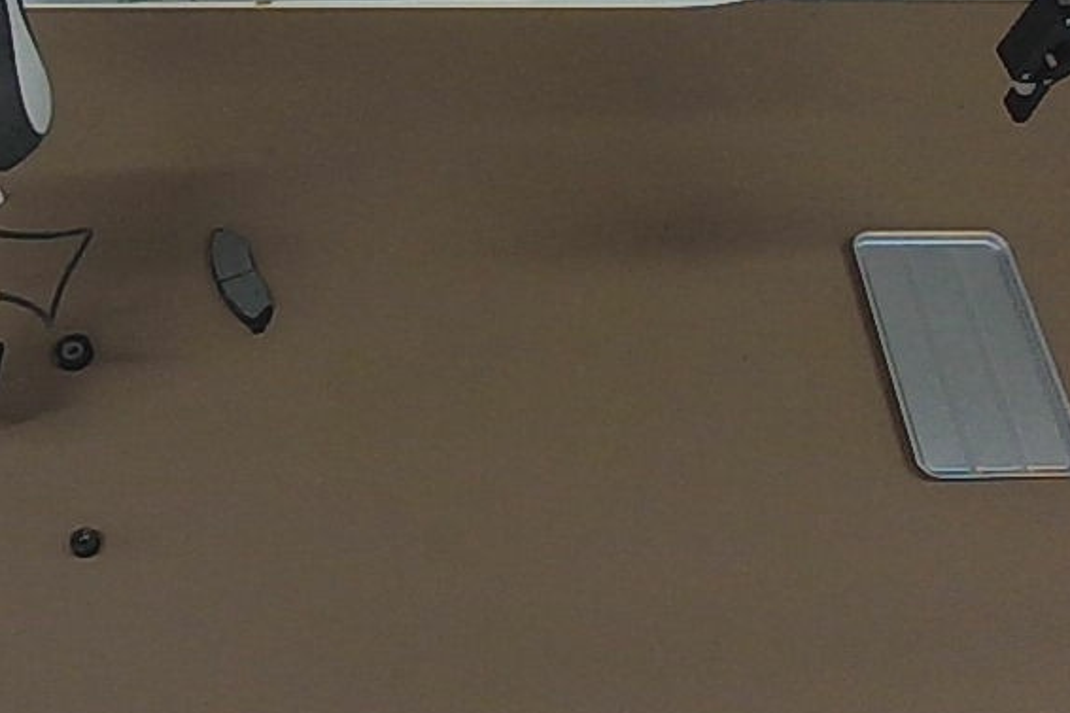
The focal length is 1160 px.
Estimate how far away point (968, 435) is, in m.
0.96
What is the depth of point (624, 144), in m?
1.14
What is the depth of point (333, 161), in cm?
112.0
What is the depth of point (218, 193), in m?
1.10
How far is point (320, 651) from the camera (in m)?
0.85
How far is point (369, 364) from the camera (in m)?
0.99
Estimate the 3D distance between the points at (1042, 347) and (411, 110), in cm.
61.3
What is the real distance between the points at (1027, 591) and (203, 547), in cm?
63.1
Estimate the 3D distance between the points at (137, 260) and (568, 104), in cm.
45.0
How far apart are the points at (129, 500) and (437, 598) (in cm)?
25.5
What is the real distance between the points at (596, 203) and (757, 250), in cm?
15.3
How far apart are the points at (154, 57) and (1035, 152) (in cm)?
88.7
